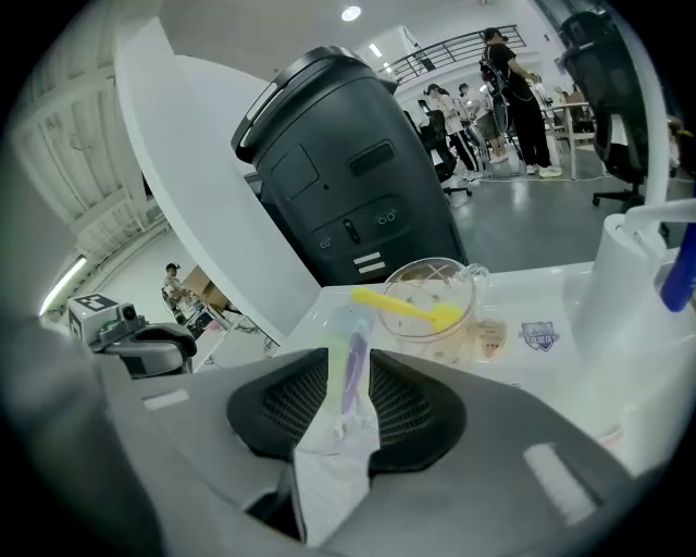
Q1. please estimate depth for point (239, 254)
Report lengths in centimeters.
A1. Approximately 42.5cm

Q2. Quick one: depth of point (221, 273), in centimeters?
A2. Approximately 38.3cm

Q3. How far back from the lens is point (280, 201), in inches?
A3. Approximately 21.2in

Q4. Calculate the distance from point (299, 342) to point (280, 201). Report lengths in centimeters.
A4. Approximately 47.9cm

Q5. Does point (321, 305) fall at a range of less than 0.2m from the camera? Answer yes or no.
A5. No

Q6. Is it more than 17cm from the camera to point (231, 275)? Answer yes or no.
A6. Yes

